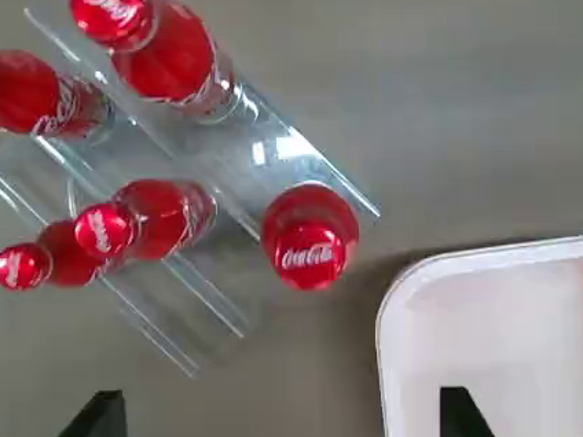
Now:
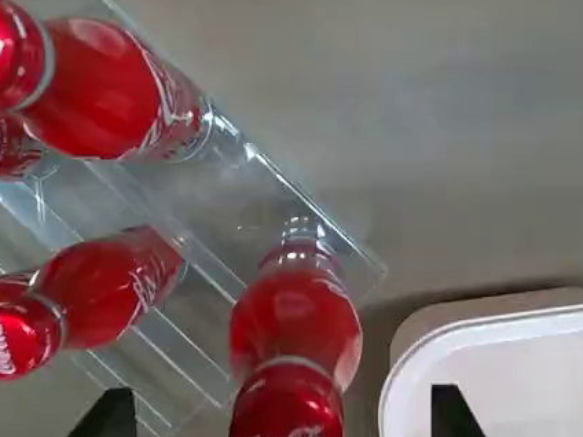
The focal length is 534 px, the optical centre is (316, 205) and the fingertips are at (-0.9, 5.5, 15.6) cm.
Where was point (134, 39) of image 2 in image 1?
[198, 17]
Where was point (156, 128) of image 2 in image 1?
[208, 81]
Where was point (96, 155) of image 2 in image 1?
[168, 97]
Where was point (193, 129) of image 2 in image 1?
[228, 94]
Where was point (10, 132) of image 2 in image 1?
[82, 98]
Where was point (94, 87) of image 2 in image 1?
[173, 46]
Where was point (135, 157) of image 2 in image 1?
[193, 103]
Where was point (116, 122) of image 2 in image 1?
[184, 73]
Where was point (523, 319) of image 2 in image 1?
[500, 251]
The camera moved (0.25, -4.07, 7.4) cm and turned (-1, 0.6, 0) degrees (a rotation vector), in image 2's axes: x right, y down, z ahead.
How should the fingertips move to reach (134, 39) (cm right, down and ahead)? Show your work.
Same point in image 1: (198, 17)
Lens distortion: small
Without the rotation = (198, 17) rotated by (1, -0.6, 0) degrees = (191, 6)
Disparity in x = 191 - 134 = 57 px
Pixels from centre = 191 - 316 = -125 px
Depth = (focal length × move right - pixels from centre × move ahead) / disparity = (534 × 0.25 - (-125) × 7.4) / 57 = (133.5 - (-925)) / 57 = 1058.5 / 57 = 18.6 cm
Right of the camera = (x - centre x) × depth / focal length = (134 - 316) × 18.6 / 534 = -6.3 cm
Down from the camera = (y - centre y) × depth / focal length = (39 - 205) × 18.6 / 534 = -5.8 cm
Offset = (right, down, depth) - fingertips = (-6.3, -5.8, 18.6) - (-0.9, 5.5, 15.6) = (-5.4, -11.3, 3.0) cm
Between the fingers? no
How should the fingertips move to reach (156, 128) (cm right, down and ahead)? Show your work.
Same point in image 1: (208, 81)
Lens distortion: small
Without the rotation = (208, 81) rotated by (1, -0.6, 0) degrees = (202, 71)
Disparity in y = 71 - 128 = -57 px
Pixels from centre = 71 - 205 = -134 px
Depth = (focal length × move down - pixels from centre × move ahead) / disparity = (534 × (-4.07) - (-134) × 7.4) / (-57) = (-2173.38 - (-991.6)) / (-57) = -1181.78 / (-57) = 20.7 cm
Right of the camera = (x - centre x) × depth / focal length = (156 - 316) × 20.7 / 534 = -6.2 cm
Down from the camera = (y - centre y) × depth / focal length = (128 - 205) × 20.7 / 534 = -3.0 cm
Offset = (right, down, depth) - fingertips = (-6.2, -3.0, 20.7) - (-0.9, 5.5, 15.6) = (-5.3, -8.5, 5.1) cm
Between the fingers? no
